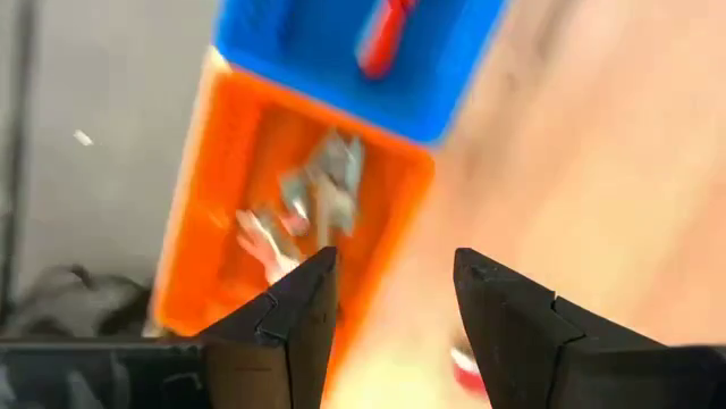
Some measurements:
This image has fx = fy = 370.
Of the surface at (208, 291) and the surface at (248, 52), the surface at (208, 291) is lower.
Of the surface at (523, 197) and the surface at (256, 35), the surface at (256, 35) is higher.
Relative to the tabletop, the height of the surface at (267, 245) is 17 millimeters.
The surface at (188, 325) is 53 millimeters above the tabletop.
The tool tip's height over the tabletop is 110 millimeters.
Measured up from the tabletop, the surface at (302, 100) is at 57 millimeters.
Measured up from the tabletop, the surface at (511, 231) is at 0 millimeters.
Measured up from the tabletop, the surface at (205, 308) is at 38 millimeters.
